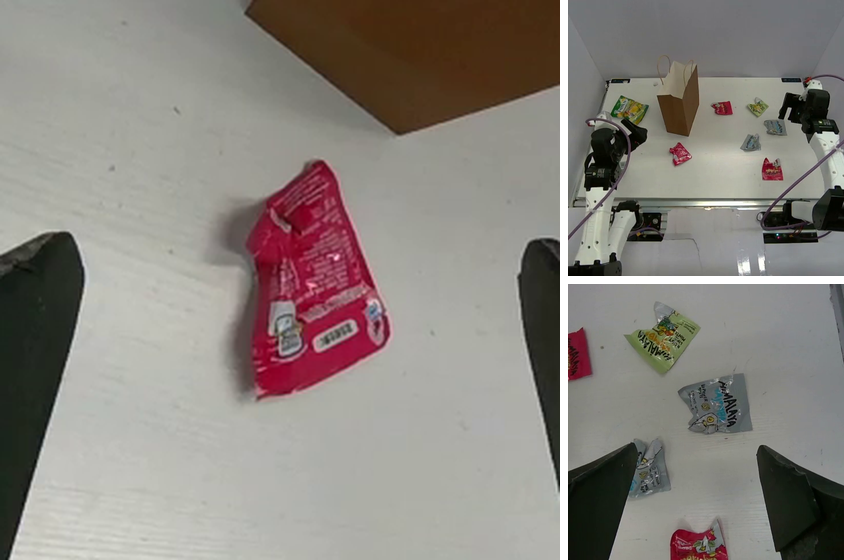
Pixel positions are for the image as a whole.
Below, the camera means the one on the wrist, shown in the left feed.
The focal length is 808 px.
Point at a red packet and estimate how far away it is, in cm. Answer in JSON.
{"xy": [310, 280], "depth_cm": 40.1}
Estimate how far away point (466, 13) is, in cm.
34.7
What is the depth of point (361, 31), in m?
0.387
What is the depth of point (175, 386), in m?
0.366
